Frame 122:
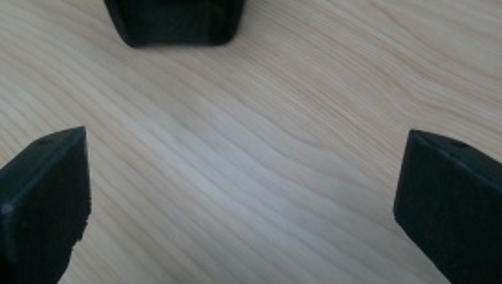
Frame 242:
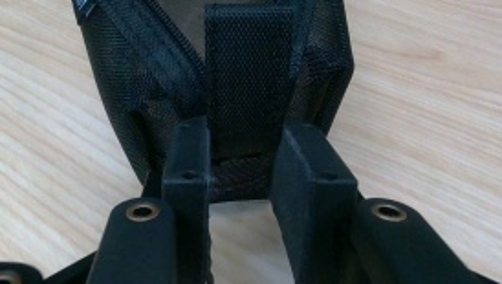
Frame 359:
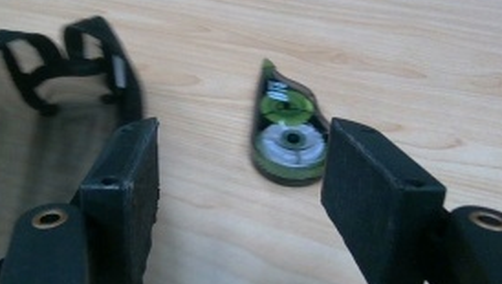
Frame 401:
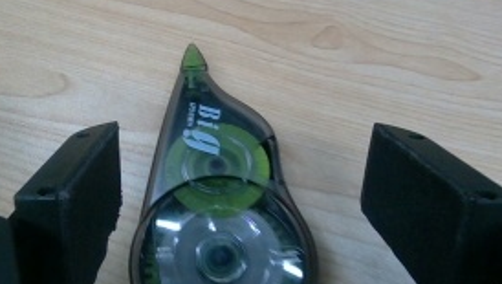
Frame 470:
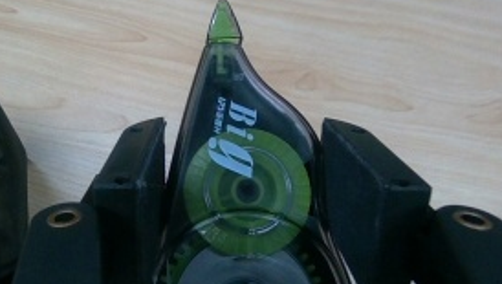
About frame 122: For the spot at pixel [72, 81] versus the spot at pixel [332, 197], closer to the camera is the spot at pixel [332, 197].
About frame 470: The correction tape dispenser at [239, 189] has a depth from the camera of 8.1 cm.
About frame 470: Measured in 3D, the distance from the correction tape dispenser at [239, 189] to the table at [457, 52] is 22.5 cm.
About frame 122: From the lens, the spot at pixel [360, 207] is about 15.0 cm away.
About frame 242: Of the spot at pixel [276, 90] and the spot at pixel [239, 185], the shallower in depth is the spot at pixel [276, 90].
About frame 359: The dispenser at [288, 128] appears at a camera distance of 22.8 cm.
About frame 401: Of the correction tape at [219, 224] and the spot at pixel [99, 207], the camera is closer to the spot at pixel [99, 207].
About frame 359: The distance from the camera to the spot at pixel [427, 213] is 7.7 cm.
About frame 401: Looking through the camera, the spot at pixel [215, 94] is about 13.3 cm away.
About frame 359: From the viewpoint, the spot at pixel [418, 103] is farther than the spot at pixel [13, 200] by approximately 6.9 cm.
